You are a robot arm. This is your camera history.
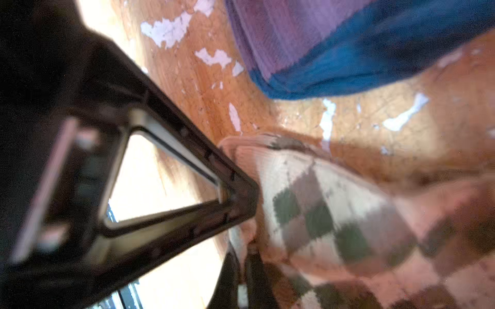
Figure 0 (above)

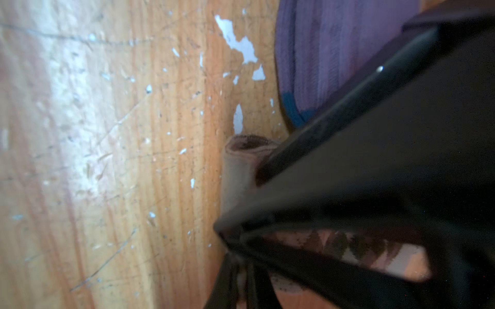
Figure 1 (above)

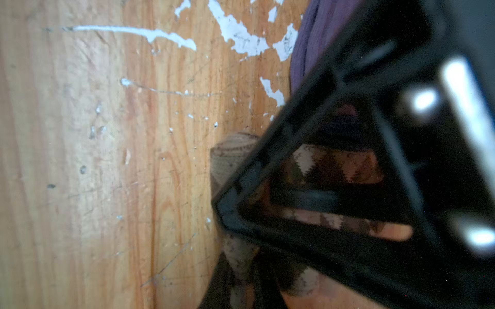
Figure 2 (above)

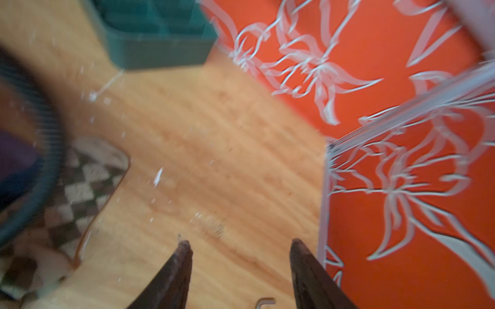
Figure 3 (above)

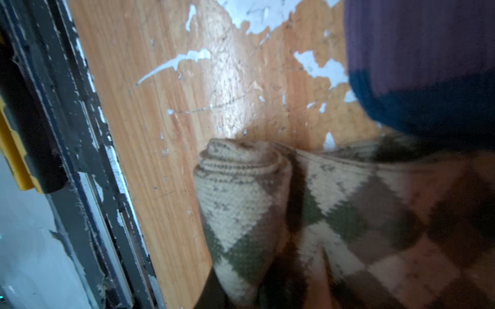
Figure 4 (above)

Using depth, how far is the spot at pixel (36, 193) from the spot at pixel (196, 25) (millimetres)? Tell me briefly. Estimated: 248 millimeters.
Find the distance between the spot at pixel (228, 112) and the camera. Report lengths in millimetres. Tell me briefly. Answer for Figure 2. Estimated at 100 millimeters.
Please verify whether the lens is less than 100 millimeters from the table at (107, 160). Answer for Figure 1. Yes.
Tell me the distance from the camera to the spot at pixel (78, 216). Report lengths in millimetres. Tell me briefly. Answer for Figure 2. Roughly 79 millimeters from the viewpoint.
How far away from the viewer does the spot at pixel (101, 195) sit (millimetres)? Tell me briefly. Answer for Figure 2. Maybe 82 millimeters.
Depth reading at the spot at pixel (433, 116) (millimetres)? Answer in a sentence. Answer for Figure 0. It's roughly 63 millimeters from the lens.
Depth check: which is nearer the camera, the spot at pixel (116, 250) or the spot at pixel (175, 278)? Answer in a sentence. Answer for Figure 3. It looks like the spot at pixel (175, 278) is nearer.
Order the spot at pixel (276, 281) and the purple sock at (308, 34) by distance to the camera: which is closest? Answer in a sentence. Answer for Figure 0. The purple sock at (308, 34) is in front.
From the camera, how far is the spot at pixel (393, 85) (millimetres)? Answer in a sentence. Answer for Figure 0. It's roughly 66 millimeters from the lens.
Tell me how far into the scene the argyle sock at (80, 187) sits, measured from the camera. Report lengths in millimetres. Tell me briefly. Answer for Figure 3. Depth: 245 millimeters.
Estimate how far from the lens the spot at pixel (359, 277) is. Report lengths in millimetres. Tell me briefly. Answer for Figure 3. Close to 373 millimeters.
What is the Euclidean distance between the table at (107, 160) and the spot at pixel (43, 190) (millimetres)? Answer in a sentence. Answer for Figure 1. I get 23 millimeters.
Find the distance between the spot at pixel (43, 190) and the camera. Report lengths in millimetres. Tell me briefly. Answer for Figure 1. Approximately 65 millimeters.
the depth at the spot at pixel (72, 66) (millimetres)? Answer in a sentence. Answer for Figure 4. I'd say 124 millimeters.
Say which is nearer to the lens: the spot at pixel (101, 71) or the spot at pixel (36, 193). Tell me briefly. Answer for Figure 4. The spot at pixel (101, 71), by the look of it.
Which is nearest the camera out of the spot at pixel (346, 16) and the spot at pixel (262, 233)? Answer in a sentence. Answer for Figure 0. The spot at pixel (346, 16) is nearer.
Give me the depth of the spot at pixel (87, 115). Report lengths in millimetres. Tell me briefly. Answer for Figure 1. Maybe 64 millimeters.
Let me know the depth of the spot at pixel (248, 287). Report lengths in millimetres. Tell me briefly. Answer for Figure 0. Roughly 64 millimeters.
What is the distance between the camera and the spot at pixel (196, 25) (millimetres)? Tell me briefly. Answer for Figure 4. Around 82 millimeters.
